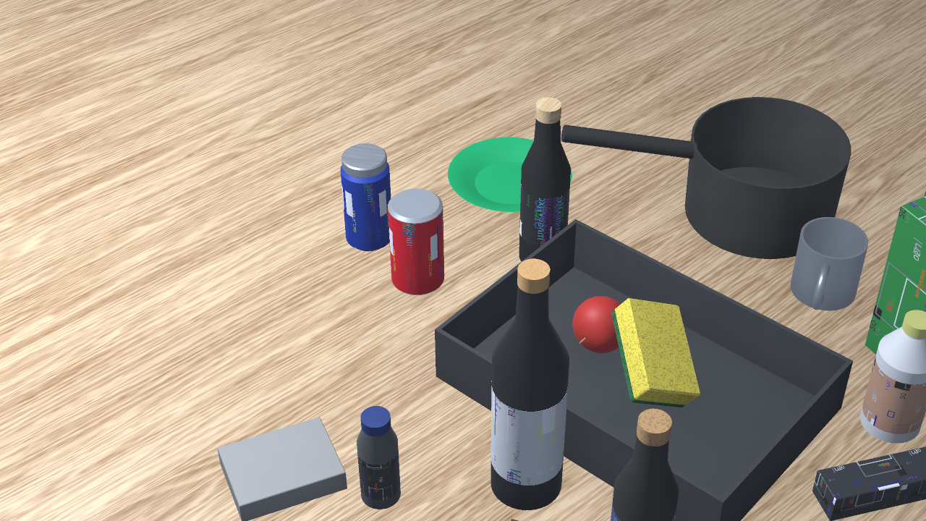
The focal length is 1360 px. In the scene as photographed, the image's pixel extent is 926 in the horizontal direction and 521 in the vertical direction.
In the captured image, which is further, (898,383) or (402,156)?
(402,156)

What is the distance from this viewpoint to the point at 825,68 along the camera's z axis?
2.07 meters

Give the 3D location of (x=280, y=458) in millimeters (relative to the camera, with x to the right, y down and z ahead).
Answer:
(-194, 210, 1444)

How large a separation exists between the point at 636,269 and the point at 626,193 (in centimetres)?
22.1

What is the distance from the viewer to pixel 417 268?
1646 millimetres

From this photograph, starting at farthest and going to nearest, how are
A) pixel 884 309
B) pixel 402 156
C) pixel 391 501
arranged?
pixel 402 156, pixel 884 309, pixel 391 501

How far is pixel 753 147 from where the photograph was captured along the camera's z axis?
1850 millimetres

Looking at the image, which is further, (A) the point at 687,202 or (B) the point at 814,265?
(A) the point at 687,202

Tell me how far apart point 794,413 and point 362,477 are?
0.49 m

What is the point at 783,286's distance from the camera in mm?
1687

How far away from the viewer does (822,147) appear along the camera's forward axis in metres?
1.79

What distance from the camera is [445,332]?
1.52 metres

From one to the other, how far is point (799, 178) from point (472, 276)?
48.6 centimetres

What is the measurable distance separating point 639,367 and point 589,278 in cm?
23.3

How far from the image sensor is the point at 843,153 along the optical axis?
1739 millimetres

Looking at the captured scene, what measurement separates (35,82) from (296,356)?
74.3 centimetres

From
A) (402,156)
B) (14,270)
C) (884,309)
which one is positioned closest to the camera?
(884,309)

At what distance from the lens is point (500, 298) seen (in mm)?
1600

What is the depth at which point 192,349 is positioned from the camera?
5.282 ft

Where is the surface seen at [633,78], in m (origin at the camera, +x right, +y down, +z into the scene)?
(0.257, -0.274, 2.049)

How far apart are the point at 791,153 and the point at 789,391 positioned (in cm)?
41.9

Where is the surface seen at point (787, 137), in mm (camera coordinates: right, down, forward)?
(436, -166, 1826)
